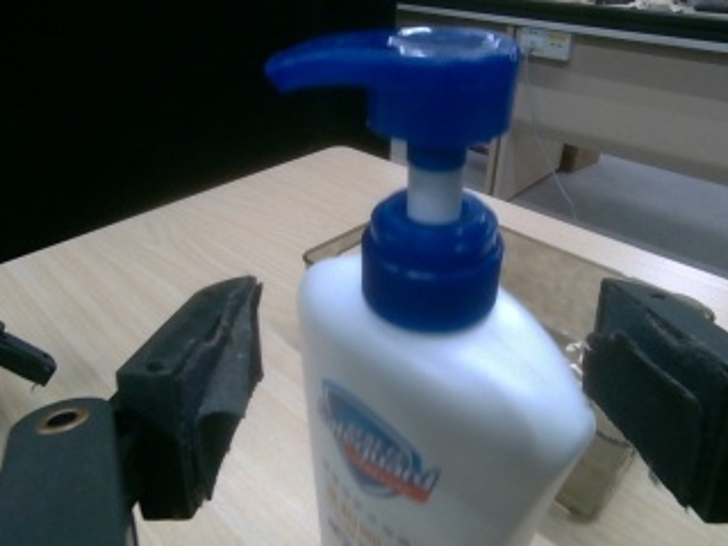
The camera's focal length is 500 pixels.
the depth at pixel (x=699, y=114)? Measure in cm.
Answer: 133.4 cm
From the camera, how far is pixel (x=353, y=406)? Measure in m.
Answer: 0.135 m
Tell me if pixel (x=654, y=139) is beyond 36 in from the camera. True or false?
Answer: True
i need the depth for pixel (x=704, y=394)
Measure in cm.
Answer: 7.0 cm
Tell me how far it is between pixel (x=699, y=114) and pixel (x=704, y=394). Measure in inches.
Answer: 63.3 in
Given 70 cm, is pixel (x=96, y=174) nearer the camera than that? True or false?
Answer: False
